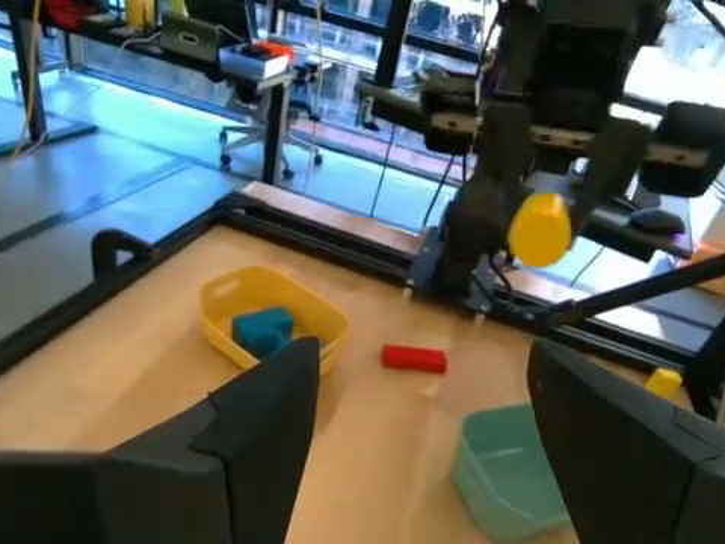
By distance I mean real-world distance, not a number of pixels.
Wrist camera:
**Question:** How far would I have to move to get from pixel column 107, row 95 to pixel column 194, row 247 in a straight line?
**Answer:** 349.7 cm.

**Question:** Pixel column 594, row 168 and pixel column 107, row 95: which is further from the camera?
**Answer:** Pixel column 107, row 95.

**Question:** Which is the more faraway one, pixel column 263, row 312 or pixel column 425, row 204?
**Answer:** Pixel column 425, row 204.

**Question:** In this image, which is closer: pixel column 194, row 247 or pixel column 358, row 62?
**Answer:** Pixel column 194, row 247.

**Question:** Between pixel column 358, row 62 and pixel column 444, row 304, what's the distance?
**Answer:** 288.3 cm.

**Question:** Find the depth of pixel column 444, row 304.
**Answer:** 69.0 cm.

